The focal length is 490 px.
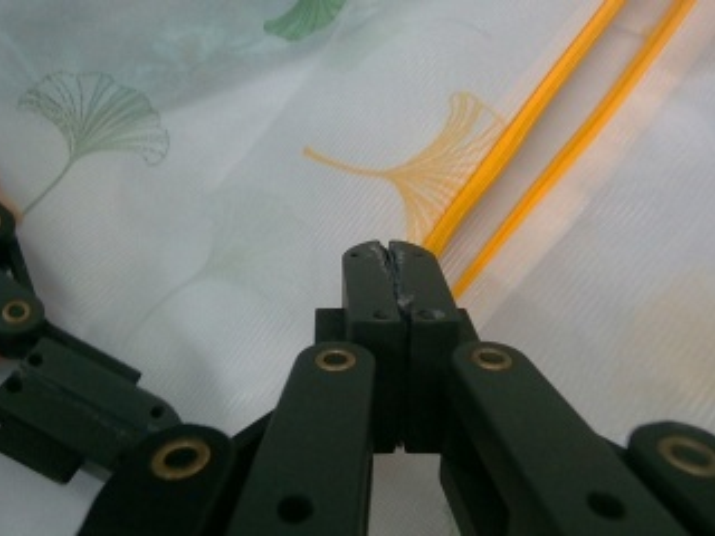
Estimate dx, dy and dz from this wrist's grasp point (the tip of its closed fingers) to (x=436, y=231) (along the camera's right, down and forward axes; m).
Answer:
(0.013, -0.016, 0.019)

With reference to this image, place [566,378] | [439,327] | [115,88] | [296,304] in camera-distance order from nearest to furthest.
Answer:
1. [439,327]
2. [566,378]
3. [296,304]
4. [115,88]

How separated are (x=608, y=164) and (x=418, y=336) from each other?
0.091 meters

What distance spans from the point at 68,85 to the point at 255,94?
8.3cm

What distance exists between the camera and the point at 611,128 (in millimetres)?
138

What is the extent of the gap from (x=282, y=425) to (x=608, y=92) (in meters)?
0.139

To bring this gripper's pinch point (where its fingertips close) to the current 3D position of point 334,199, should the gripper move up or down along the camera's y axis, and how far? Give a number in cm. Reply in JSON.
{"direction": "up", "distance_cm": 2.7}

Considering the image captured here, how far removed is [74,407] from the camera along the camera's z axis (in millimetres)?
98

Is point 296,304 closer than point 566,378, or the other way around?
point 566,378

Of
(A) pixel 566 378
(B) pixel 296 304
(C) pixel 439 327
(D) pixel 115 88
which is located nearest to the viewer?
(C) pixel 439 327

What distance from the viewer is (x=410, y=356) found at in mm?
78

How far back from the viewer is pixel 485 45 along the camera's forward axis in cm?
15.6

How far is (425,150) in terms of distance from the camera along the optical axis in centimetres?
14.5

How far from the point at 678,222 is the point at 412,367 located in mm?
89

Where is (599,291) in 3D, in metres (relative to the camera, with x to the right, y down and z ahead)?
(0.059, 0.006, 0.118)

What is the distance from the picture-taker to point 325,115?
15.7 cm

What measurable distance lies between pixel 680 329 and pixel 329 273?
86 millimetres

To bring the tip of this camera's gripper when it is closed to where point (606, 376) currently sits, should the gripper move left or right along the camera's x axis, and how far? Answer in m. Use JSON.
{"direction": "right", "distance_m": 0.048}

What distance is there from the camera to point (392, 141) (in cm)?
14.9

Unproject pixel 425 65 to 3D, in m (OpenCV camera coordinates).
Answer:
(0.022, -0.065, 0.157)

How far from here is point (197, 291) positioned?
5.50 inches

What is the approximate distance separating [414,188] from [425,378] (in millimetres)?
74

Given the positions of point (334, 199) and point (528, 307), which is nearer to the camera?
point (528, 307)

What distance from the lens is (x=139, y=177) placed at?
0.163 metres

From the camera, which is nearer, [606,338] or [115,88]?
[606,338]

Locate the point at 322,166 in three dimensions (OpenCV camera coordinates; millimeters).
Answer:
(-11, -31, 150)

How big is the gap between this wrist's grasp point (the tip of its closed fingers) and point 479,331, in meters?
0.024
